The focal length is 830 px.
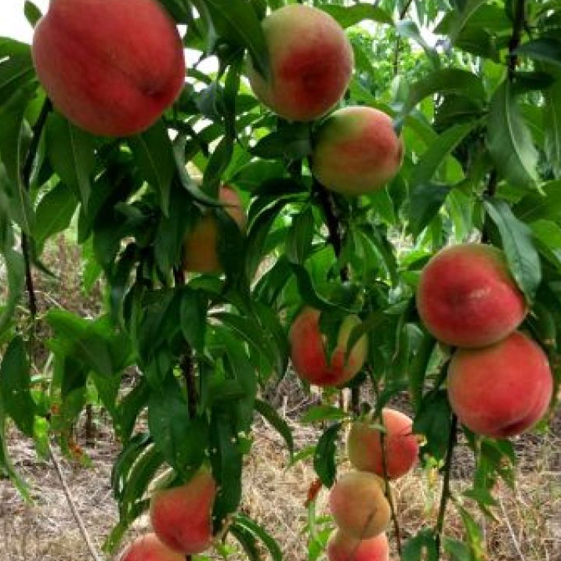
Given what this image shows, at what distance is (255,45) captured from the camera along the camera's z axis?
1.96 ft

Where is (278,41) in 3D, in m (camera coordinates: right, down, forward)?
(0.00, -0.20, 0.68)

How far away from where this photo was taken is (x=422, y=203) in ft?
2.33

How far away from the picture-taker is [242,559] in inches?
86.3

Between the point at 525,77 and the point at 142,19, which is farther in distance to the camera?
the point at 525,77

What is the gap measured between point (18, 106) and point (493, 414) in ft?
1.52

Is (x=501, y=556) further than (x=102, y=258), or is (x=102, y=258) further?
(x=501, y=556)

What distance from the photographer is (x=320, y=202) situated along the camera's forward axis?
0.87 metres

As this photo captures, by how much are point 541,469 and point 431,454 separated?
6.86 ft

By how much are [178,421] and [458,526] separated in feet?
6.07

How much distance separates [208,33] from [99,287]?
9.63 ft

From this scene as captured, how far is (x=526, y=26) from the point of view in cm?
73

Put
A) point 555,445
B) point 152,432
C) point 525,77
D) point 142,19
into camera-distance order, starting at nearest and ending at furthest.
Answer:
point 142,19 → point 525,77 → point 152,432 → point 555,445

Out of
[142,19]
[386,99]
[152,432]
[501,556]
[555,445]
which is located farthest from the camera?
[555,445]

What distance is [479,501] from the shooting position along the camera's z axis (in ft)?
2.95

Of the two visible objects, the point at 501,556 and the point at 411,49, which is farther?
the point at 411,49

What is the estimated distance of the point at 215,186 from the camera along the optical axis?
0.74m

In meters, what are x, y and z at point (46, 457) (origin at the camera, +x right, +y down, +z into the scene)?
(-0.35, 0.27, 1.25)

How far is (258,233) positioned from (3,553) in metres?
1.89

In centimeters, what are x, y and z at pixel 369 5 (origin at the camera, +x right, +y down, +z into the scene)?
(8, -24, 74)

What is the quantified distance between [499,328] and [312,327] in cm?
29

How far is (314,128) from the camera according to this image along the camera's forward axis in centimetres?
81

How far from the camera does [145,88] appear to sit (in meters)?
0.55
